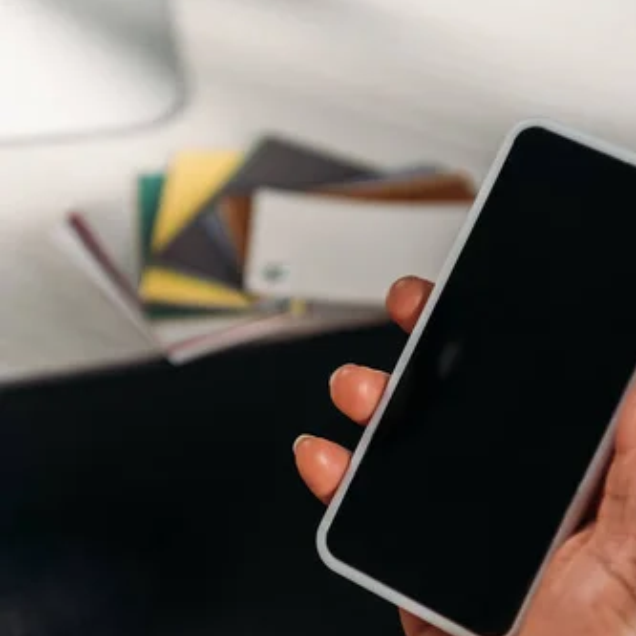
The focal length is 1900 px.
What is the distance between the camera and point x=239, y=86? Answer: I'd estimate 83.1 cm.
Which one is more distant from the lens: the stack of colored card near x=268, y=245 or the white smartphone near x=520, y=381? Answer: My answer is the stack of colored card.
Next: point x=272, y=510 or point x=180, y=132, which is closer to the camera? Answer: Point x=272, y=510, it seems.
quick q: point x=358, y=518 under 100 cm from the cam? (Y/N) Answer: Y
